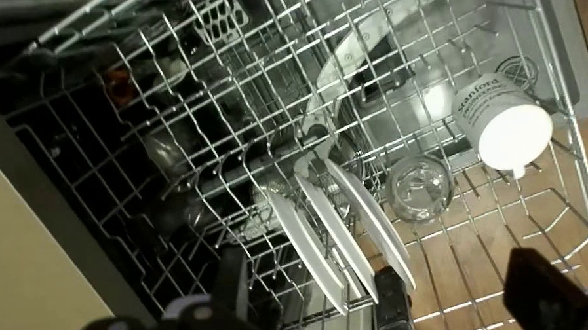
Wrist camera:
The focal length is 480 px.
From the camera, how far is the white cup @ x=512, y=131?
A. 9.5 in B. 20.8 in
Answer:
B.
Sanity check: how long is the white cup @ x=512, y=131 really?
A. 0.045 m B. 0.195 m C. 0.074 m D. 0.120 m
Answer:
D.
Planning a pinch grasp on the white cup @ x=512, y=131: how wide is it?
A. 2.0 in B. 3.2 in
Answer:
B.
